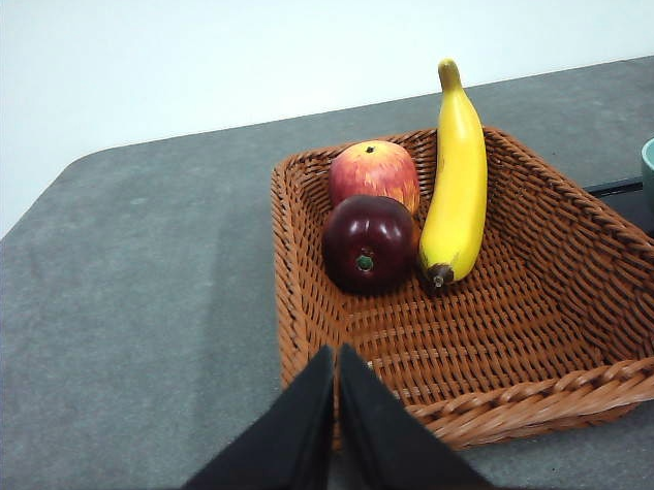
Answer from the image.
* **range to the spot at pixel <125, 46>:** 60.9 centimetres
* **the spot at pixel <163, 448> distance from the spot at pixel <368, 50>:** 56.7 centimetres
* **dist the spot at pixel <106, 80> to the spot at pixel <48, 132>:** 11.3 centimetres
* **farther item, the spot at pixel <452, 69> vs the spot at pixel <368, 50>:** the spot at pixel <368, 50>
